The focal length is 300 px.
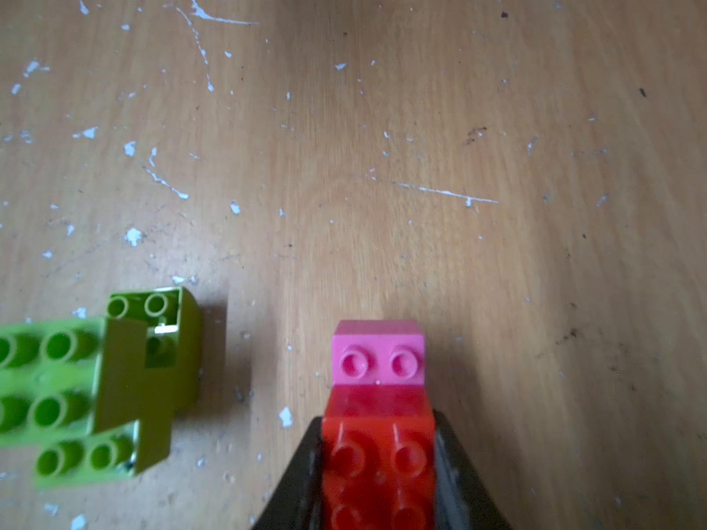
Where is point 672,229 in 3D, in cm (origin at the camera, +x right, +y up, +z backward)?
(18.6, 1.9, -16.4)

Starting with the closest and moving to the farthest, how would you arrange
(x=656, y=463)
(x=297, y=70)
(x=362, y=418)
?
(x=362, y=418) < (x=656, y=463) < (x=297, y=70)

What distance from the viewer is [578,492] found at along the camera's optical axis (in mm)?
133

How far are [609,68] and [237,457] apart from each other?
30.8 centimetres

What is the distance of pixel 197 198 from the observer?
16.5 cm

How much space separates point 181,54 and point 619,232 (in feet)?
0.920

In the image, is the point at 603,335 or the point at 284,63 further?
the point at 284,63

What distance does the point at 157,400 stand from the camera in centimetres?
11.5

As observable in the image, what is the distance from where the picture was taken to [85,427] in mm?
88

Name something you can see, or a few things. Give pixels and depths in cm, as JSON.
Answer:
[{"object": "pink brick", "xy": [379, 354], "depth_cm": 9.7}, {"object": "red brick", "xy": [377, 462], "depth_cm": 7.9}]

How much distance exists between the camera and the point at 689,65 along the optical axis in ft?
0.634

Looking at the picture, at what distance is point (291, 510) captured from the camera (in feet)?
0.213

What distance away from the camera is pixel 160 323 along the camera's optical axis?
13.1 centimetres

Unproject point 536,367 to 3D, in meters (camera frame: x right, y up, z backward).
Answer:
(0.092, -0.048, -0.145)

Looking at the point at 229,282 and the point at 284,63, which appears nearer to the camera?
the point at 229,282

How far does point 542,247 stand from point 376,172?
100mm

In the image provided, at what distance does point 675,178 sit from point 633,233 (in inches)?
1.95

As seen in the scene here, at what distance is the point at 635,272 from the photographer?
15.7cm
